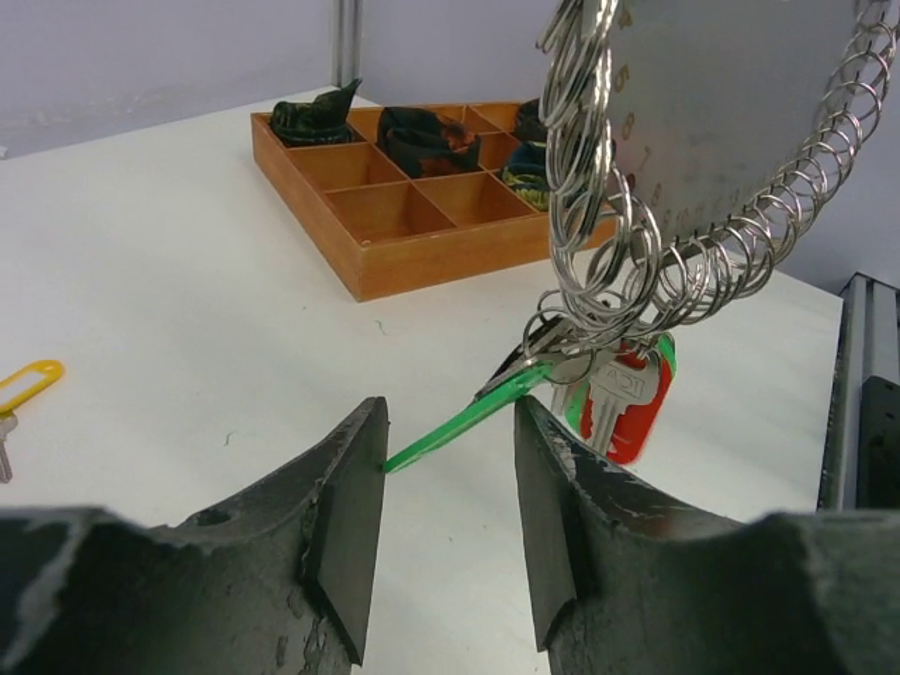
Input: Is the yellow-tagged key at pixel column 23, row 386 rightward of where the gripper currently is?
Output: No.
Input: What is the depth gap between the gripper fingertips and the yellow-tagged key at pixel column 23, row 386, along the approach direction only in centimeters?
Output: 9.8 centimeters.
